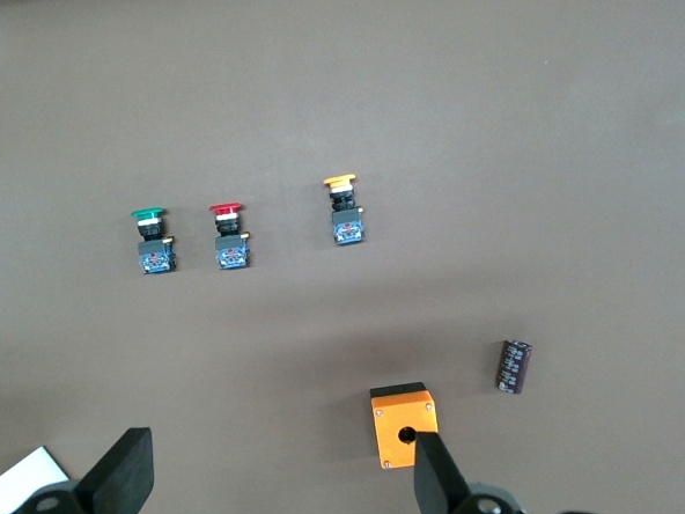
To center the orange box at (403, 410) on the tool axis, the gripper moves 11.4 cm right and 13.5 cm down.
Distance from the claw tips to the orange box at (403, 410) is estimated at 38.9 cm.
